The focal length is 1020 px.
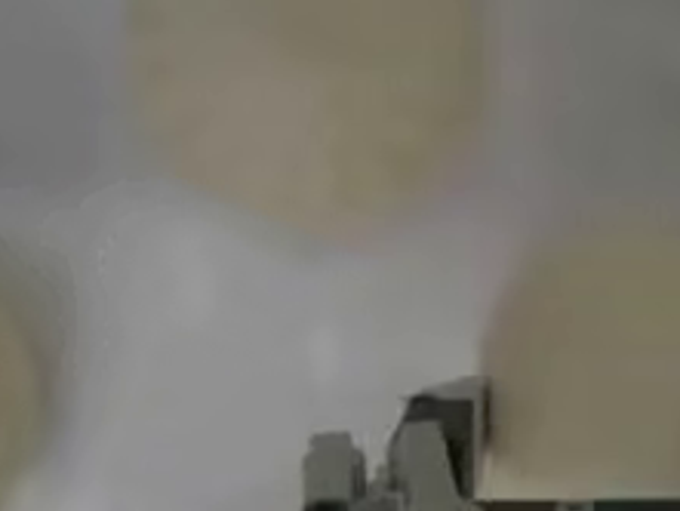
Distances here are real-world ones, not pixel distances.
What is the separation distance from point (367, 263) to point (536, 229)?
4.3 cm

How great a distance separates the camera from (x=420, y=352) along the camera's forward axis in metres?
0.274

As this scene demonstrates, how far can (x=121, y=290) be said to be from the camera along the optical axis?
10.06 inches

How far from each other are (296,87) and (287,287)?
48 millimetres

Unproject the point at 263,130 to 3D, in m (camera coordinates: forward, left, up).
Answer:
(0.247, 0.017, 0.029)

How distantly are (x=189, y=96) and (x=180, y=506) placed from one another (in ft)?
0.324

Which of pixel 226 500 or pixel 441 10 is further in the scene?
pixel 226 500

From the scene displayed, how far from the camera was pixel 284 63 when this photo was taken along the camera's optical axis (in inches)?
9.56

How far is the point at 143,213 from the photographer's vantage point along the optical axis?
252 millimetres

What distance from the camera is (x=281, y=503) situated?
11.14 inches

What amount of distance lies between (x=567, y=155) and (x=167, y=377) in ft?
0.358

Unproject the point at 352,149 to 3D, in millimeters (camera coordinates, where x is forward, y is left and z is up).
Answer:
(247, -4, 25)

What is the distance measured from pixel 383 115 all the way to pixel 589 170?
0.054 meters

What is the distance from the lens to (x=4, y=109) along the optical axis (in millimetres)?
248

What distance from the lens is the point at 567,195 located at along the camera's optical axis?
0.836 feet

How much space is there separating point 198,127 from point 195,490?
0.088m

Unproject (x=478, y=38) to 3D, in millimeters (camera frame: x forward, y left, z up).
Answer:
(244, -33, 52)

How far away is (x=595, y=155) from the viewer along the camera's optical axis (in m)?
0.252

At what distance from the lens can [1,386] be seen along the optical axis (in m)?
0.254
